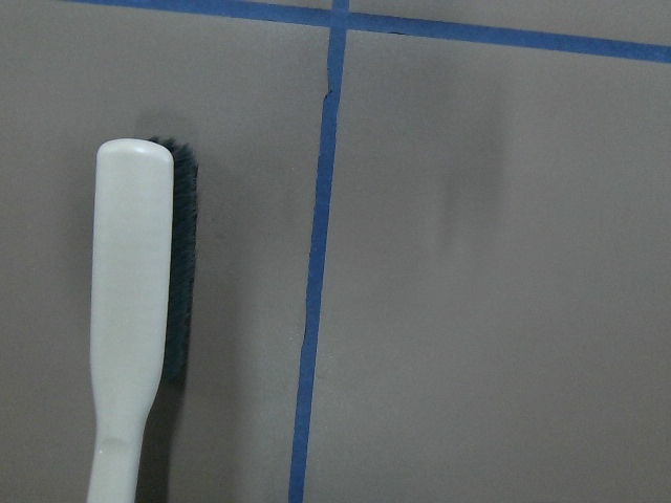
Is the brush @ <132, 304> less than 36 centimeters from the camera?
Answer:
Yep.
Please report the distance between the lens and pixel <590, 78>. A rough figure will do. Tell me briefly.
Answer:
The depth at pixel <590, 78> is 30 centimeters.
quick q: pixel <452, 67> under 20 centimeters from the cam?
Answer:
Nope.
Pixel <325, 257> — depth? A rough figure will do. Use a full sentence.
Answer:
In this image, the depth of pixel <325, 257> is roughly 31 centimeters.
